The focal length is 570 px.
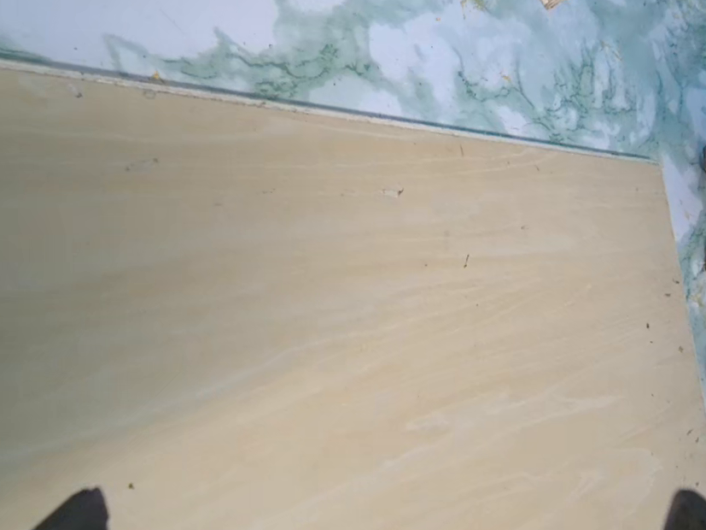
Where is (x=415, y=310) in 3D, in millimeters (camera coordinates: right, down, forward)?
(27, 17, 244)

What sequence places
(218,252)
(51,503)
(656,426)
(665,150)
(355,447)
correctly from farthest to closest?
(665,150)
(656,426)
(355,447)
(218,252)
(51,503)

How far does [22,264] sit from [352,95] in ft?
0.47

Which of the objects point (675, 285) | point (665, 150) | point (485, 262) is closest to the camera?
point (485, 262)

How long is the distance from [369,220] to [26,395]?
0.425 ft

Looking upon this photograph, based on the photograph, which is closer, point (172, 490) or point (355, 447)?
point (172, 490)

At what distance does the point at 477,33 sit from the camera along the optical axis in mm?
301

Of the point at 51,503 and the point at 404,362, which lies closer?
the point at 51,503

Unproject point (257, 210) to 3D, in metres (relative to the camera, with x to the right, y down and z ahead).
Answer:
(-0.033, -0.019, 0.206)

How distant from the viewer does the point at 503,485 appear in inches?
10.32

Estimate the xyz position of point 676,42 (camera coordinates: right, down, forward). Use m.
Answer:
(0.269, -0.173, 0.452)

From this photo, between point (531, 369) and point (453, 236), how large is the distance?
2.92 inches

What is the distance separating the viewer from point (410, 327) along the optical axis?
0.24 meters

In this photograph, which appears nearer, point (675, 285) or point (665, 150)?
point (675, 285)

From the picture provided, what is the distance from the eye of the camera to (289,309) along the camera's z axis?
0.21 metres

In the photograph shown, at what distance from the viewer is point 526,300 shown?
0.938ft

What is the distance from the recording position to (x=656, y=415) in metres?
0.34

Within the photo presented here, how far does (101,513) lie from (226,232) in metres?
0.11

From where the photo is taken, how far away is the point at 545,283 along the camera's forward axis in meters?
0.30

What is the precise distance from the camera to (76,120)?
17.4cm

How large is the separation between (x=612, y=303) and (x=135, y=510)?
0.27 metres

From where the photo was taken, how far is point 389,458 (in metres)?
0.23

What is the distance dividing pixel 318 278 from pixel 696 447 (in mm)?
286
